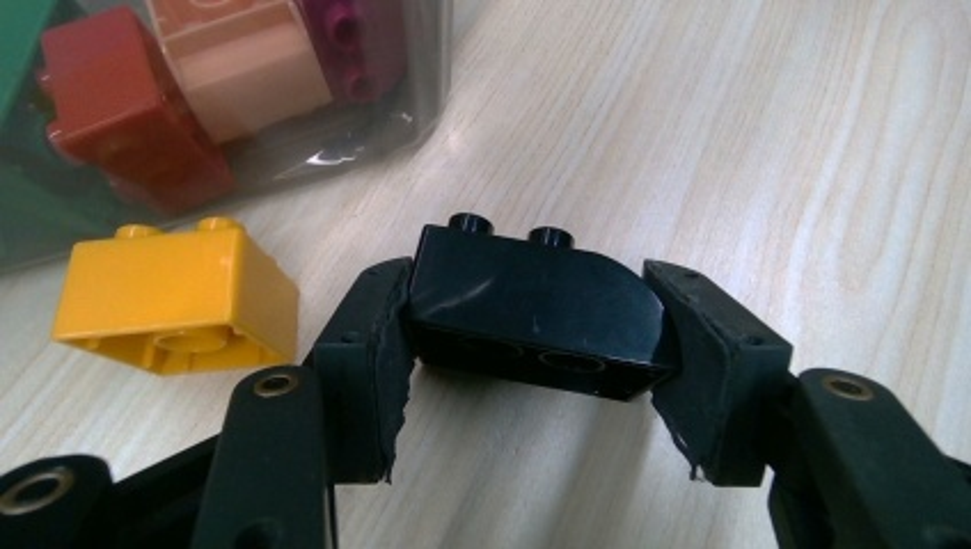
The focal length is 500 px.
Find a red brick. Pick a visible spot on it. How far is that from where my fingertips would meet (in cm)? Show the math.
Where the fingertips would meet: pixel (527, 307), depth ≈ 11.4 cm
Red brick: pixel (127, 113), depth ≈ 10.0 cm
Forward = object depth − fingertip depth = 10.0 − 11.4 = -1.4 cm
Right of the fingertips ≈ -8.2 cm
Down from the fingertips ≈ -4.0 cm
Straight-line distance = √(forward² + right² + down²) = √((-1.4)² + (-8.2)² + (-4.0)²) = 9.2 cm
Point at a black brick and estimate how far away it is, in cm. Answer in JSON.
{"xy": [537, 307], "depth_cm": 8.5}
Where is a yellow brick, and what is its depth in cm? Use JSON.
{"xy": [177, 298], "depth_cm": 8.9}
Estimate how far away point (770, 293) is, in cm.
12.1
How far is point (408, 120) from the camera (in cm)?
13.4
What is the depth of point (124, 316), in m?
0.088
